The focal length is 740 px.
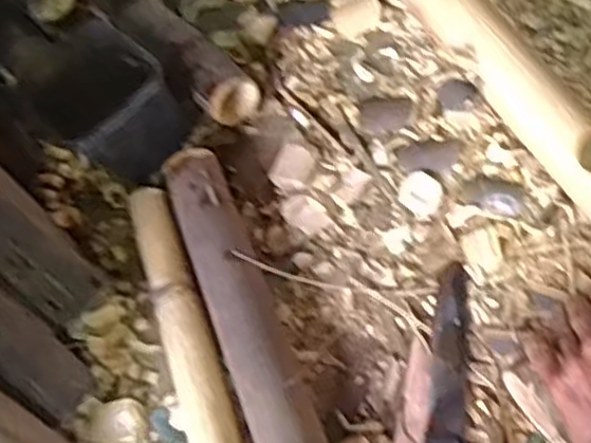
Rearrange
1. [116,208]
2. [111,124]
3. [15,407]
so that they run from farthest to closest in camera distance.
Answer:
[116,208]
[111,124]
[15,407]

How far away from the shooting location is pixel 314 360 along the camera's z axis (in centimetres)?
69.1

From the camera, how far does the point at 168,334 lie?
2.281 feet

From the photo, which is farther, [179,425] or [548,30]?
[548,30]

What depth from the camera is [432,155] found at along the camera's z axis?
73.5cm

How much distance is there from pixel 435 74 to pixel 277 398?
370 millimetres

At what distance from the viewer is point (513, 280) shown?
67.3 centimetres

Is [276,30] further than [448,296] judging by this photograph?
Yes

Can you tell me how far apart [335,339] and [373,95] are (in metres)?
0.264

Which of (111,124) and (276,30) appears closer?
(111,124)

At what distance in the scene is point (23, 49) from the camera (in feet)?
2.718

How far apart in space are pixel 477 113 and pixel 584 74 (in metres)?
0.126

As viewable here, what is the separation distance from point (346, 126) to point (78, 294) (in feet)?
0.987

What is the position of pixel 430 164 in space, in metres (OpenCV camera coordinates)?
(0.137, -0.057, 0.731)

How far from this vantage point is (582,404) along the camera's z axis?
1.692 feet

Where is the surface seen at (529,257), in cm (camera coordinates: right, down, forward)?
(22.1, 3.5, 67.6)

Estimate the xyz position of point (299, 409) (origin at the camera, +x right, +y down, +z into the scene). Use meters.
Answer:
(0.007, 0.155, 0.637)

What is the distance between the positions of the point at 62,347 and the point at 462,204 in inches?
15.20

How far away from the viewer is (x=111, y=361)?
0.735 m

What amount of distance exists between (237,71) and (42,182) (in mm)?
232

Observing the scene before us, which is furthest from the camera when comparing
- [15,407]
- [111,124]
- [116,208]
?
[116,208]

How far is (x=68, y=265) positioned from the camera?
0.709 m

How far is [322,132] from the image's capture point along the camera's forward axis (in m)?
0.780
